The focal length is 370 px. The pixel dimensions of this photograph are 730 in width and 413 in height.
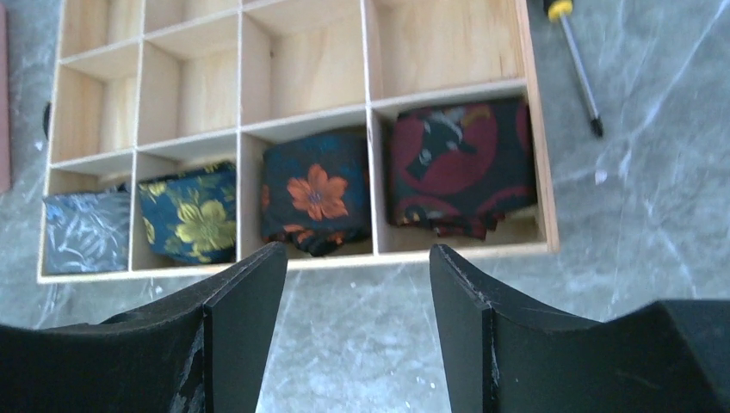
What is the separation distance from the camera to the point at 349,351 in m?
0.298

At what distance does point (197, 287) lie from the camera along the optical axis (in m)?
0.097

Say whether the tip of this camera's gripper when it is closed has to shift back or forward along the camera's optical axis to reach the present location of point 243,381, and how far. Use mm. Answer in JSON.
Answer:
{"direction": "back", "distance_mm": 48}

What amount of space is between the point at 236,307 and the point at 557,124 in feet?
0.871

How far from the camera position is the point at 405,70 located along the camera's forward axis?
1.035 ft

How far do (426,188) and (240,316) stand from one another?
0.554 ft

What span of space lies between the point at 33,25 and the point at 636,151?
0.693 m

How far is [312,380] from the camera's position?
304mm

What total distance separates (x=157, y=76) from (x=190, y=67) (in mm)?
38

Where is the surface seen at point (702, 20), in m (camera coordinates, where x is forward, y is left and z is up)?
(0.260, -0.232, 0.130)

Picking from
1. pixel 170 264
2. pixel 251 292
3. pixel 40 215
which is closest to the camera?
pixel 251 292

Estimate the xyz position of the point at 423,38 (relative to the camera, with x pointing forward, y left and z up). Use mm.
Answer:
(315, -43, 141)

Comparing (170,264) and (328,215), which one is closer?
(328,215)

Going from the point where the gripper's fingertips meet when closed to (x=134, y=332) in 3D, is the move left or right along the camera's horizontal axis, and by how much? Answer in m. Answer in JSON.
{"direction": "left", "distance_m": 0.032}

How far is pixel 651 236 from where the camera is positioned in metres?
0.250

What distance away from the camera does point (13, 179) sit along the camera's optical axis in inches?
17.68

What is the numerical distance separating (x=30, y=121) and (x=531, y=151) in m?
0.570

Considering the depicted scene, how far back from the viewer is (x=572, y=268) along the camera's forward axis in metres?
0.261

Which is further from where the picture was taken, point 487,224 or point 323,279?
point 323,279

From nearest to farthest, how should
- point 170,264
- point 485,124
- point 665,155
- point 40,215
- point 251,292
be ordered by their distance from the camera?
1. point 251,292
2. point 485,124
3. point 665,155
4. point 170,264
5. point 40,215

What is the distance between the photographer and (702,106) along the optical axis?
25.2 cm

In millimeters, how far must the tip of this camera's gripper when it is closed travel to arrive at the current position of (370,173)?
119

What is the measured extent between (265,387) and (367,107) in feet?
0.806

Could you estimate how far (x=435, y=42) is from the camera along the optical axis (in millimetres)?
311

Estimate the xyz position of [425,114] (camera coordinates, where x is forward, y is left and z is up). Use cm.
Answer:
(24.4, -3.5, 5.9)

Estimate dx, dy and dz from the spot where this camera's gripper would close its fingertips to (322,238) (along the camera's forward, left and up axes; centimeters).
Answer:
(12.1, 3.0, -0.6)

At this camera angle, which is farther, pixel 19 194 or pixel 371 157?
pixel 19 194
